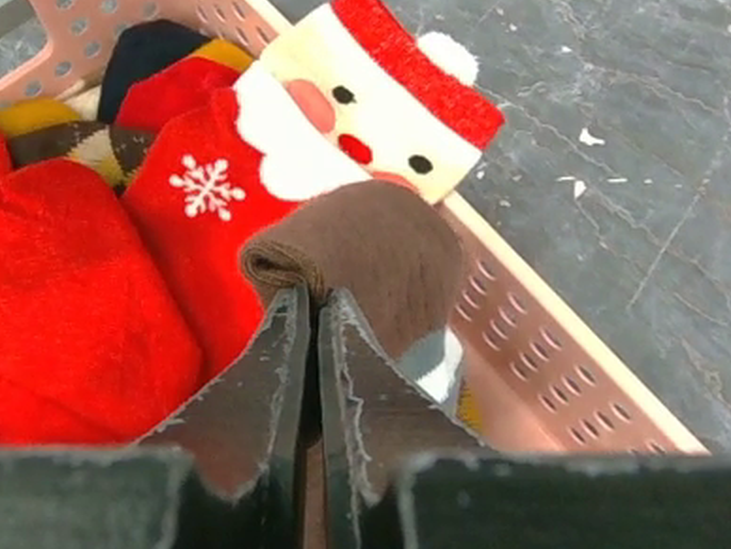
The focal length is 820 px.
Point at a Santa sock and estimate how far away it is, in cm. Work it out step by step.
Position in the image: (164, 87)
Edge pixels: (118, 124), (241, 51)
Size in pixels = sqrt((241 - 118)**2 + (124 - 51)**2) = 143 px
Actual size ~ 5.5 cm
Depth = focal length * actual size / size in pixels = 820 * 5.5 / 143 = 31.5 cm
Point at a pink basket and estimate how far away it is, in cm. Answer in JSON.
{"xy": [564, 402], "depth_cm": 28.1}
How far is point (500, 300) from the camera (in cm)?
27.1
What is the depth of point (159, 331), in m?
0.227
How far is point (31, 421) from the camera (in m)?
0.224
